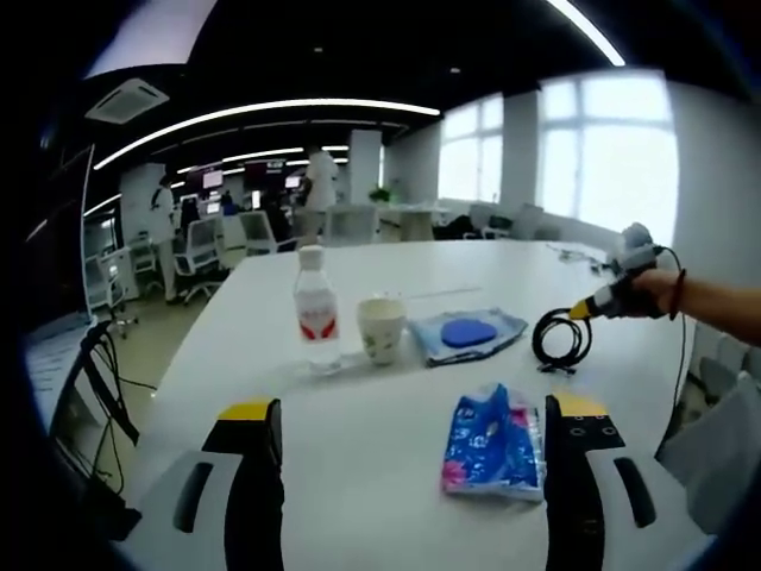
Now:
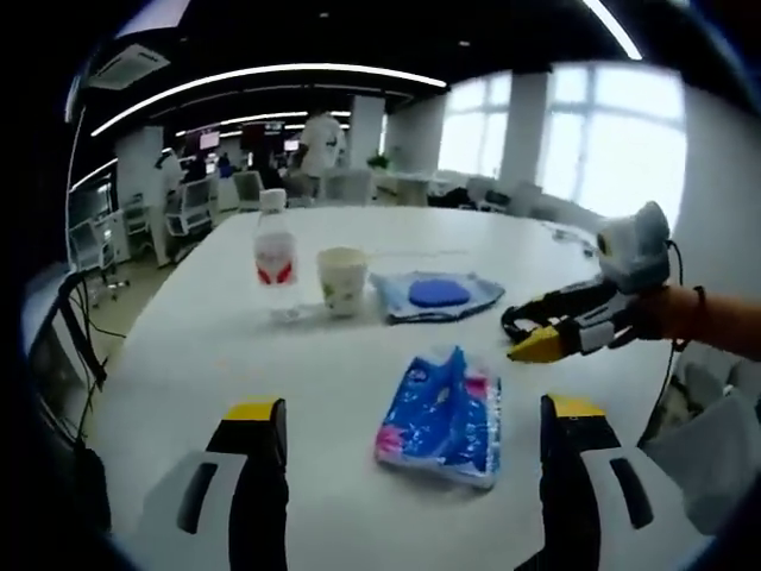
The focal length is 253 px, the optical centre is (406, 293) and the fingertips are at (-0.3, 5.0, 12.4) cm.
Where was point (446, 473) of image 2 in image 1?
[509, 492]
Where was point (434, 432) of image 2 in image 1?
[492, 460]
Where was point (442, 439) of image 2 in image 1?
[501, 465]
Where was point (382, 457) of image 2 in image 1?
[450, 488]
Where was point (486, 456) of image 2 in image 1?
[536, 473]
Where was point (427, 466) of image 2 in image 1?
[492, 490]
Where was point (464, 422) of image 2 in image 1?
[516, 448]
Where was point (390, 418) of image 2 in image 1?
[450, 454]
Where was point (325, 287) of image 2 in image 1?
[366, 338]
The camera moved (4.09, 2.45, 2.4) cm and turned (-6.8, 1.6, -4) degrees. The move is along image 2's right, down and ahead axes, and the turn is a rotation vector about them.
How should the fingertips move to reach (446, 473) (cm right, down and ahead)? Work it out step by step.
In image 1: (509, 492)
Lens distortion: too large to triangulate
Depth by eye ≈ 15.9 cm
Right of the camera ≈ 3.1 cm
Down from the camera ≈ 14.0 cm
Offset = (right, down, depth) − fingertips = (3.1, 14.0, 15.9) − (-0.3, 5.0, 12.4) = (3.4, 9.0, 3.5) cm
If I closed now, would that point be between the fingertips? no
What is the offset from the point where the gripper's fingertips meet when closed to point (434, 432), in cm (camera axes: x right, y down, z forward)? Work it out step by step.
In image 1: (492, 460)
Lens distortion: too large to triangulate
Depth by eye ≈ 19.2 cm
Right of the camera ≈ 2.4 cm
Down from the camera ≈ 11.8 cm
Offset = (right, down, depth) − fingertips = (2.4, 11.8, 19.2) − (-0.3, 5.0, 12.4) = (2.7, 6.8, 6.8) cm
If I closed now, would that point be between the fingertips? no
